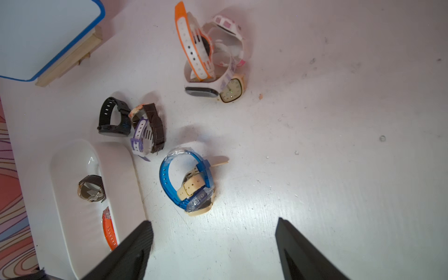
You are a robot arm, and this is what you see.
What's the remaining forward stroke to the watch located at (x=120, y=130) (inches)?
7.0 in
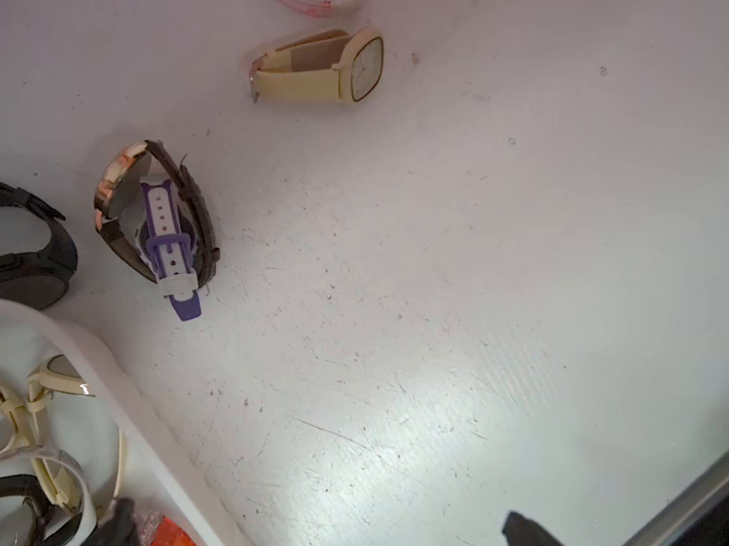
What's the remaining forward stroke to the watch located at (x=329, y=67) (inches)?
8.1 in
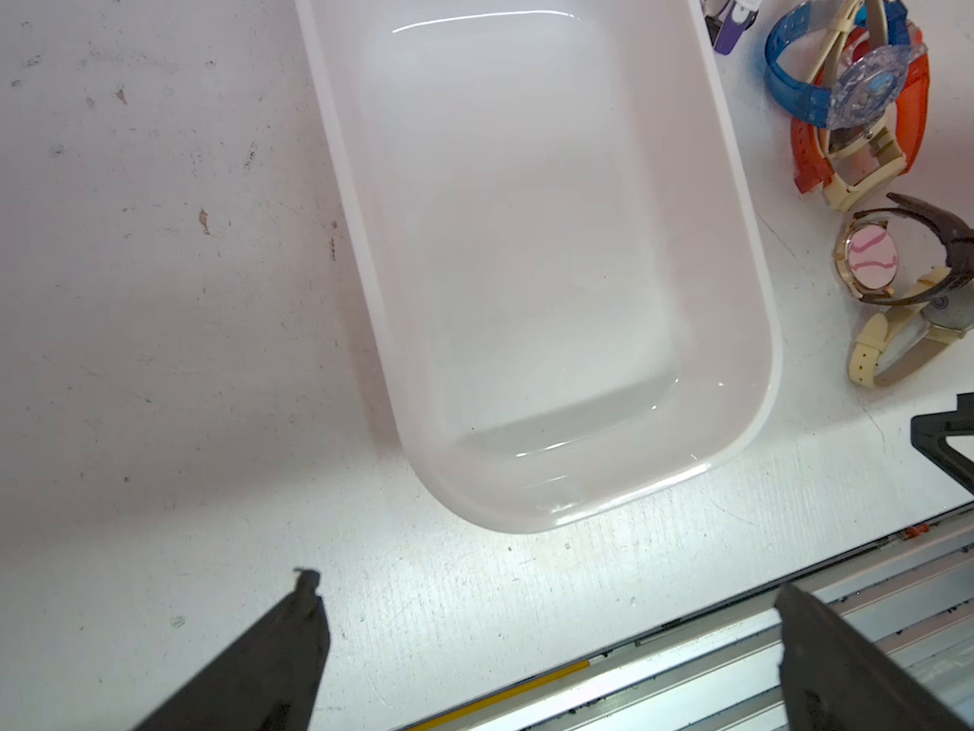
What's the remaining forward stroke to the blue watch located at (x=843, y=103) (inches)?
8.6 in
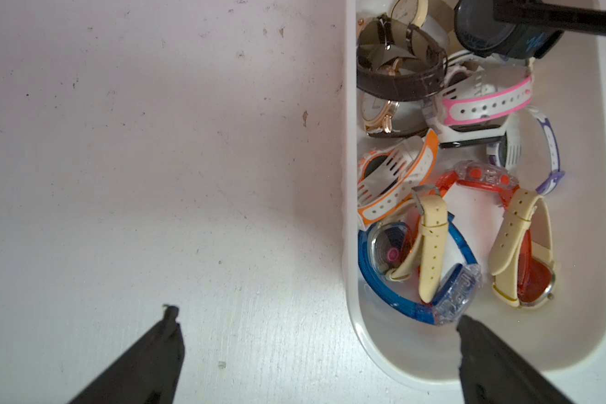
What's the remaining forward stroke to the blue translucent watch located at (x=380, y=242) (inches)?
4.1 in
